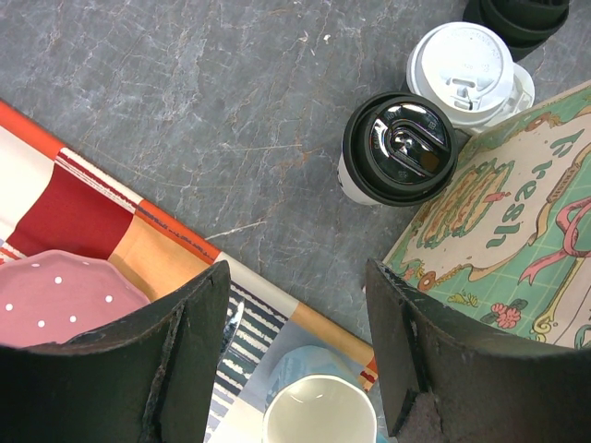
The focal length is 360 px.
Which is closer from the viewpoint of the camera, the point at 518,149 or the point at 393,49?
the point at 518,149

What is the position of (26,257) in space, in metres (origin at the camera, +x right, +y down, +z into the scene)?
(-0.272, 0.034, 0.355)

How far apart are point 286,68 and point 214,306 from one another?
1.073ft

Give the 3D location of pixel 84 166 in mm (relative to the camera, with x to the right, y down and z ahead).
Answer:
(-211, -55, 350)

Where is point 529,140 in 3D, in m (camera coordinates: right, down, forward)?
(0.165, -0.059, 0.259)

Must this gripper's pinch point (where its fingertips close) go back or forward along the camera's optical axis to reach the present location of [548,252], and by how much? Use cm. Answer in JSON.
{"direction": "forward", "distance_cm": 2.2}

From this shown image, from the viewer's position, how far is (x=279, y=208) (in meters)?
0.378

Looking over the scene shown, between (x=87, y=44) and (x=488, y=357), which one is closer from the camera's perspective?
(x=488, y=357)

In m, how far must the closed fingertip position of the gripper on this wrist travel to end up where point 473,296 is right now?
0.113

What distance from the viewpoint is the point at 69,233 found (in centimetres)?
35.8

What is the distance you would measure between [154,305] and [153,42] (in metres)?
0.371

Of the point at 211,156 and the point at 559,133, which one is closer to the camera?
the point at 559,133

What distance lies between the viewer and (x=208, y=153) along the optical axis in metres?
0.376

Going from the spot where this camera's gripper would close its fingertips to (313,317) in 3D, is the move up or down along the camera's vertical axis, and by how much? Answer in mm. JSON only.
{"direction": "down", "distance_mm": 77}

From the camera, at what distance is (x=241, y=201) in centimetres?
37.6

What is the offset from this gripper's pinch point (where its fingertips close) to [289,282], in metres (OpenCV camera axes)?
(-0.010, 0.044, 0.225)

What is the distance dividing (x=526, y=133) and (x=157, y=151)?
1.099 feet

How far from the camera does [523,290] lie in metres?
0.170

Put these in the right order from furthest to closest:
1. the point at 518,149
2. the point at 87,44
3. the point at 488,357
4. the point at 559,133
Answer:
the point at 87,44 > the point at 518,149 > the point at 559,133 > the point at 488,357

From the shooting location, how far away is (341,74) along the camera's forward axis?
39.0cm

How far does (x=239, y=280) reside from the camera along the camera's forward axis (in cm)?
36.1

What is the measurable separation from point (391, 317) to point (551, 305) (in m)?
0.091

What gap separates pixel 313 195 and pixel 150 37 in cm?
23.9

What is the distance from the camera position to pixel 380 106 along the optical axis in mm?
265

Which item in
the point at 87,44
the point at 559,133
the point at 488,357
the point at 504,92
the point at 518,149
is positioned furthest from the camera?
the point at 87,44

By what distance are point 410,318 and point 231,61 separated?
0.365 m

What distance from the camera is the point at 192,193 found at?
1.223 feet
